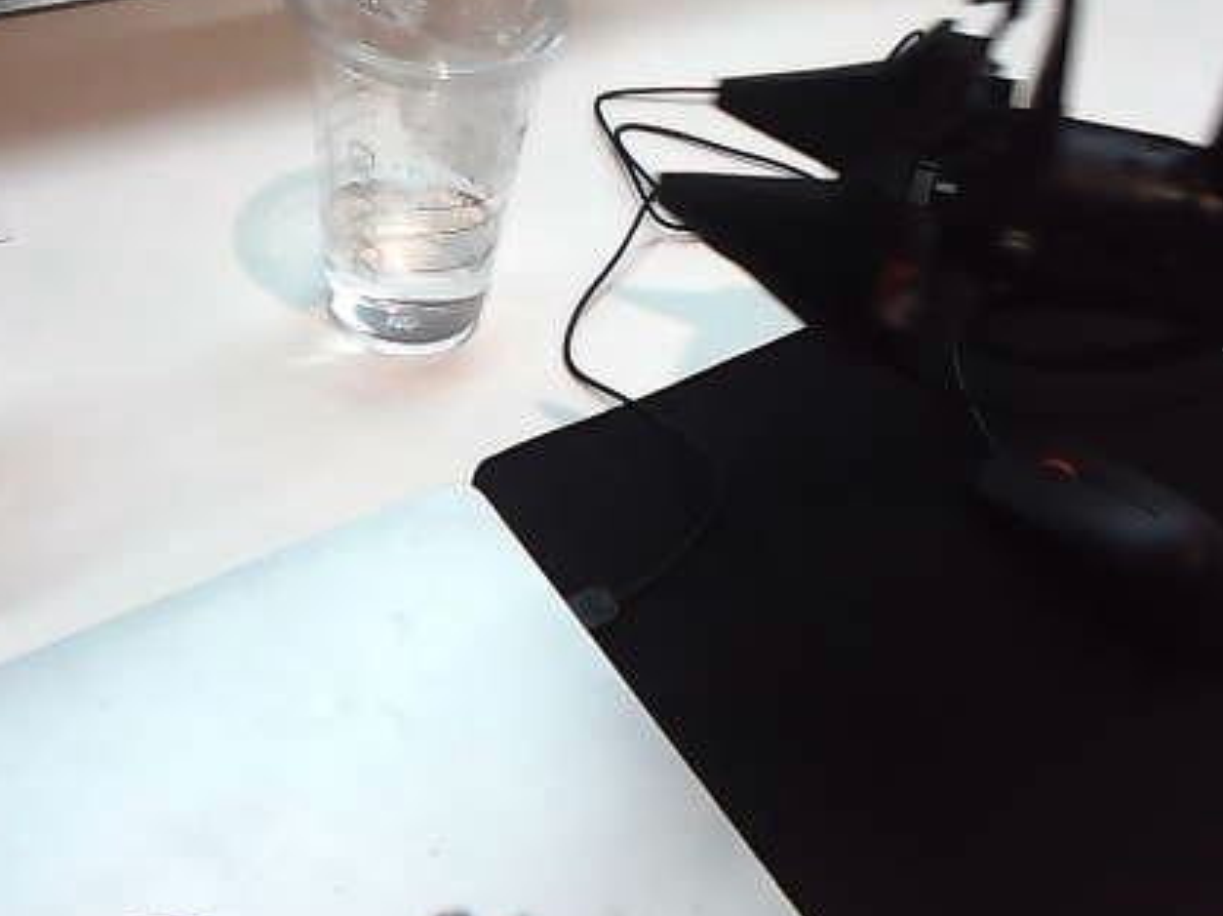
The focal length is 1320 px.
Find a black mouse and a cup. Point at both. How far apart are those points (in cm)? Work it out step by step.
Black mouse: pixel (1139, 554), depth ~ 49.7 cm
Cup: pixel (431, 19), depth ~ 45.3 cm
Offset across the image ~ 31.8 cm
Depth offset = 49.7 - 45.3 = 4.4 cm
Total distance = sqrt(offset across the image**2 + depth offset**2) = sqrt(31.8**2 + 4.4**2) = 32.1 cm
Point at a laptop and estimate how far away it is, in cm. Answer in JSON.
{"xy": [112, 891], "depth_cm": 36.2}
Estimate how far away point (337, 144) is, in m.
0.47
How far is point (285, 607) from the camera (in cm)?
43.1
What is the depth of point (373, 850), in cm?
38.3
